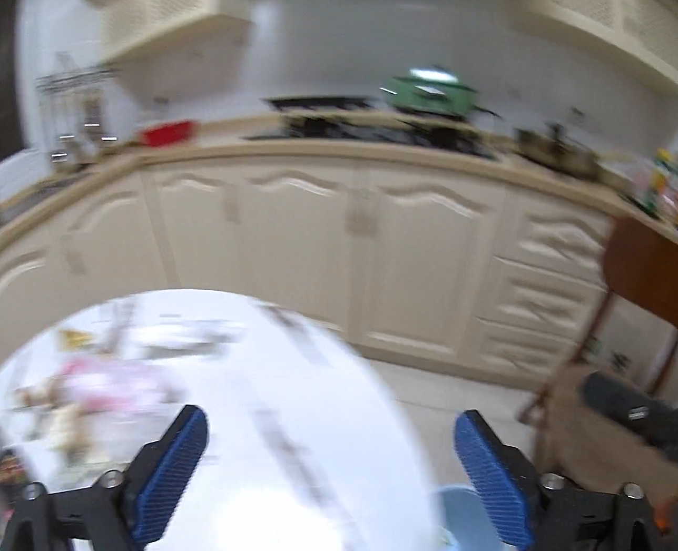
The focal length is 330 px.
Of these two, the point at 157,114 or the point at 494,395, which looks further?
the point at 157,114

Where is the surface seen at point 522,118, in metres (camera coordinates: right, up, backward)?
(0.771, 0.701, -1.172)

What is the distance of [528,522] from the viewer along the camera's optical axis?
57mm

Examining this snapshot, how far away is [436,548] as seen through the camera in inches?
5.90

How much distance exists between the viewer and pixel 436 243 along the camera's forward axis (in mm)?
981

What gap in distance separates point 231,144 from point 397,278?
0.693 meters

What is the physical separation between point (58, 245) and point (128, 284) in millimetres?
362

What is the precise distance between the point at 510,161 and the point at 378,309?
66.9cm

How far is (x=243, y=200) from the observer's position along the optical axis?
3.578 ft

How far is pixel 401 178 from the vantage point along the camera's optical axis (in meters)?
0.912

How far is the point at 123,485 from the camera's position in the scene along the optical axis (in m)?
0.062

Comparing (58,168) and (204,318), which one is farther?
(58,168)

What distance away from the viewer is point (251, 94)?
57.14 inches

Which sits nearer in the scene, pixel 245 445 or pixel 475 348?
pixel 245 445

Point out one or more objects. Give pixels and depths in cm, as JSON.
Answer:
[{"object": "kitchen counter", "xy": [381, 153], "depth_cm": 88.9}, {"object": "round white table", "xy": [276, 480], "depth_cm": 19.4}]

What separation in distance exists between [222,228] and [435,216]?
73.5 cm

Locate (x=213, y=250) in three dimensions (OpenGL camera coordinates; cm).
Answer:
(-48.3, 10.7, -124.2)

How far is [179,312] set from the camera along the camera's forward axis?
0.353m
